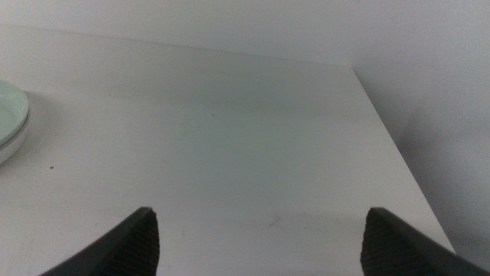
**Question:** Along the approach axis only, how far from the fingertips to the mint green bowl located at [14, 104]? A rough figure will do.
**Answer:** 11 in

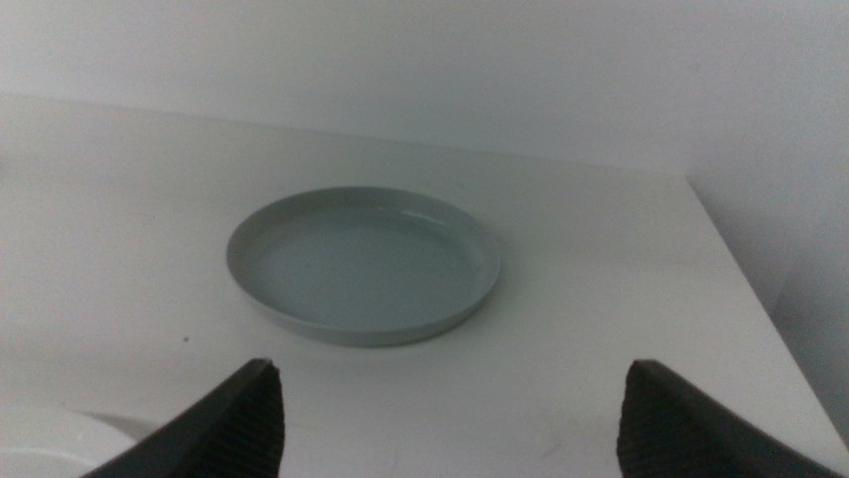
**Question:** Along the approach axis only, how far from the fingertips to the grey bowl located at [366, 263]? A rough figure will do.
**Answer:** 12 in

